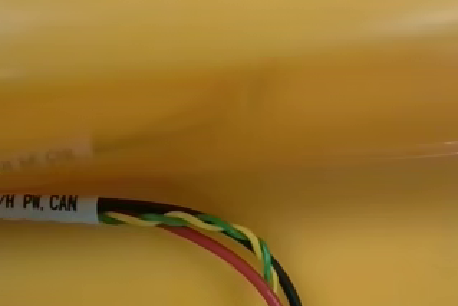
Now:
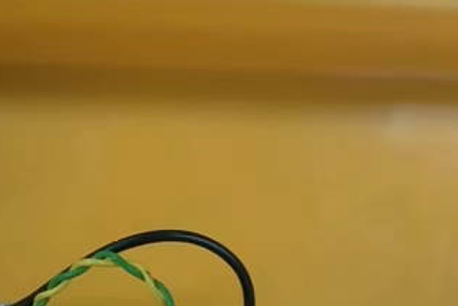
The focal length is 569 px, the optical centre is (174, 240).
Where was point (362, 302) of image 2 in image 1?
out of view
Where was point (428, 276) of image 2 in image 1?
out of view
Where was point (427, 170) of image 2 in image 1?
out of view
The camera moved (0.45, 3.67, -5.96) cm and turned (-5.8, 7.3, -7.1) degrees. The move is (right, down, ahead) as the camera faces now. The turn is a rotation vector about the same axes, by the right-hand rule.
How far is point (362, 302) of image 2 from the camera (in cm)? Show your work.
Same point in image 1: out of view, so can't triangulate
Estimated depth ≈ 17.3 cm
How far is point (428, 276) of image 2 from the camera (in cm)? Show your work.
Same point in image 1: out of view, so can't triangulate
Estimated depth ≈ 17.2 cm
